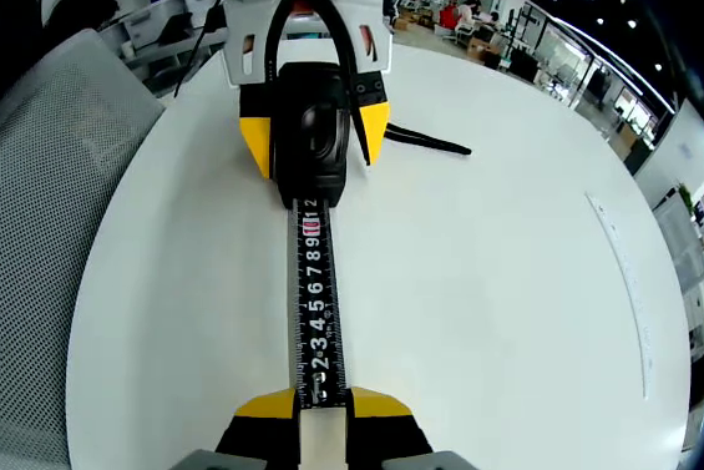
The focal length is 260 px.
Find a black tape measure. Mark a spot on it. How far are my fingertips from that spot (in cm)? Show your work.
Where the fingertips would meet: pixel (333, 387), depth: about 12.5 cm
Black tape measure: pixel (317, 321), depth: about 13.2 cm
Forward = object depth - fingertip depth = 13.2 - 12.5 = 0.7 cm
Right of the fingertips: about -0.8 cm
Down from the fingertips: about -3.4 cm
Distance = sqrt(forward^2 + right^2 + down^2) = sqrt(0.7^2 + (-0.8)^2 + (-3.4)^2) = 3.6 cm
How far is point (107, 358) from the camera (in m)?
0.122
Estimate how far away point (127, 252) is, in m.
0.159
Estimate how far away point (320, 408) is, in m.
0.112
